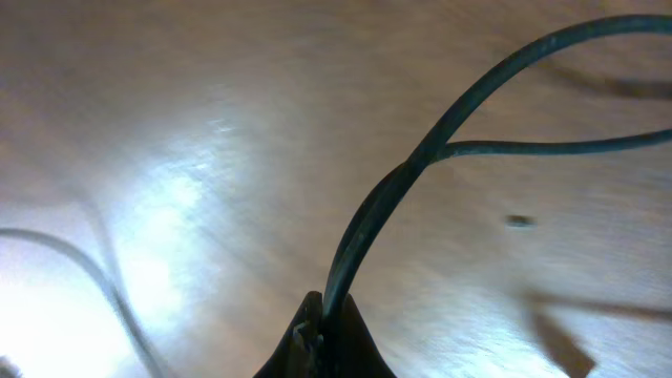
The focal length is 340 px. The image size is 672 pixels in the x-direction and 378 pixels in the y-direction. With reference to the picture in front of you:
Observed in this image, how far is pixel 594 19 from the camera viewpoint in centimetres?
10.8

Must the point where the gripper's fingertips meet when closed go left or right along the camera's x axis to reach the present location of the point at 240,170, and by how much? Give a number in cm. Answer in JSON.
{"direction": "left", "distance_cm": 5.0}

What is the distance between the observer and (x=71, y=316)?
1.026 ft

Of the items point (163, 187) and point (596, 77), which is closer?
point (596, 77)

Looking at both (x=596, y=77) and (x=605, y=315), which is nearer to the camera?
(x=596, y=77)

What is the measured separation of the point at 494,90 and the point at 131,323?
12.18 inches

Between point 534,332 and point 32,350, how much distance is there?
495mm

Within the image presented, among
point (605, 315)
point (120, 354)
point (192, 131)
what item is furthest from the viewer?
point (120, 354)

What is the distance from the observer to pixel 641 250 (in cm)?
12.5

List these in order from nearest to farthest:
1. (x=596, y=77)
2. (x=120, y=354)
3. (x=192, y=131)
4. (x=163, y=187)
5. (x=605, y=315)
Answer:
(x=596, y=77) < (x=605, y=315) < (x=192, y=131) < (x=163, y=187) < (x=120, y=354)

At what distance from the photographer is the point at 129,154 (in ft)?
0.686

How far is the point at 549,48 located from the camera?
4.41 inches

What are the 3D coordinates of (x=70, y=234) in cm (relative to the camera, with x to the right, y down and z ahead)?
(-20.8, 3.5, 26.4)

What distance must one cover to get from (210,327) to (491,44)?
0.237m

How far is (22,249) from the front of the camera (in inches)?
11.90

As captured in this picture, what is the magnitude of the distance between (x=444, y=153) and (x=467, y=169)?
0.038 ft

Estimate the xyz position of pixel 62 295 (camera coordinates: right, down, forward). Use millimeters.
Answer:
(-247, 96, 304)

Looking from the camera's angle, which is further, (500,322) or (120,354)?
(120,354)

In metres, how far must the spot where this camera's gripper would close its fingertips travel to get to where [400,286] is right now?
0.081

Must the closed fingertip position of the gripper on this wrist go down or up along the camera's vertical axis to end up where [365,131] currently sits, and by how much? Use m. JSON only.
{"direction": "up", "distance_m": 0.059}

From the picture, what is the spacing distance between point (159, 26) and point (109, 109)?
0.066m

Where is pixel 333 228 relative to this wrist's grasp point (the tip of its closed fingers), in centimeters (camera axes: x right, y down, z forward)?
(-0.1, -1.4, 7.6)

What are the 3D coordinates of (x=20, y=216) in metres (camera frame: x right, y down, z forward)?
(-0.267, 0.023, 0.285)

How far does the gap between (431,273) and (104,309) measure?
0.912ft

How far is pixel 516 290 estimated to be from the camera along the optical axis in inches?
5.80

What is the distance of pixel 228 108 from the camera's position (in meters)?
0.171

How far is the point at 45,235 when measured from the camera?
11.02 inches
